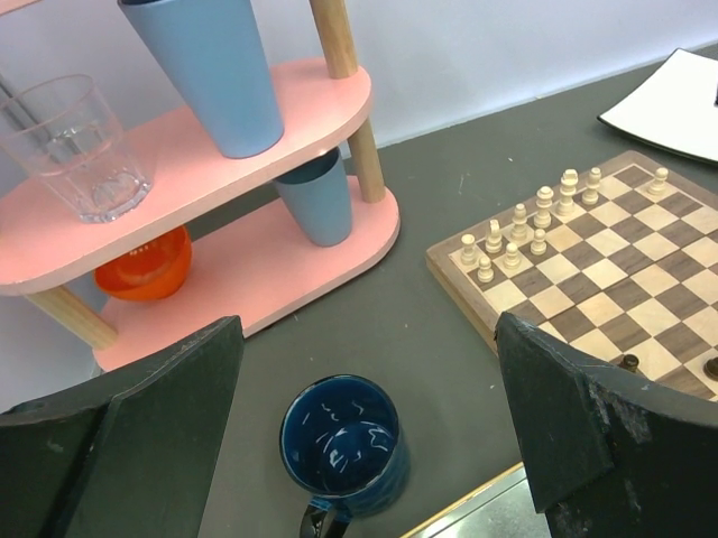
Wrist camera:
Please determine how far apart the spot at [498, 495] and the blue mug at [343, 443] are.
Just about 13.1 cm.
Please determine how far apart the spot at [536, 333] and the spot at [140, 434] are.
Just about 10.0 cm.
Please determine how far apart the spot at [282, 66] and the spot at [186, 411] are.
Just about 45.3 cm.
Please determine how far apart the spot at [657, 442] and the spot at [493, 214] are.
Just about 49.1 cm.
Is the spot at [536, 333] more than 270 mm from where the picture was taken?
no
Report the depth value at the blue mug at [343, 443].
The camera is 37.8 cm from the blue mug at [343, 443].
